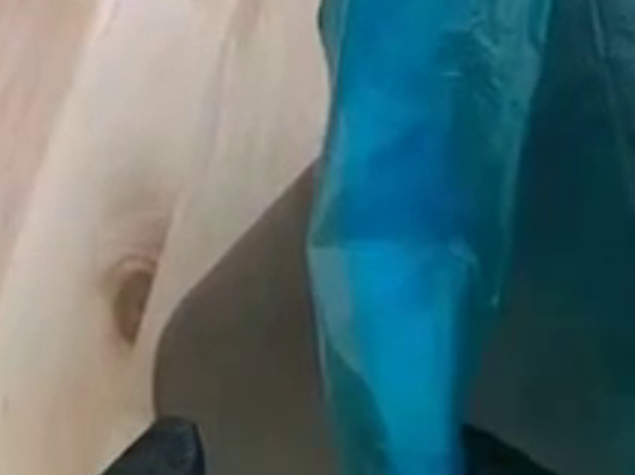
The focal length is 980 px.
Input: I need to know: is the spot at (x=22, y=226) over 13 centimetres from the camera? (Y/N)
Output: Y.
Input: Compute the depth of the spot at (x=97, y=10) in camera coordinates. I need it in centimetres.
Output: 32.1 centimetres.
Input: Can you tell how far the spot at (x=88, y=377) is from the camera (centimetres)?
Output: 28.9 centimetres.
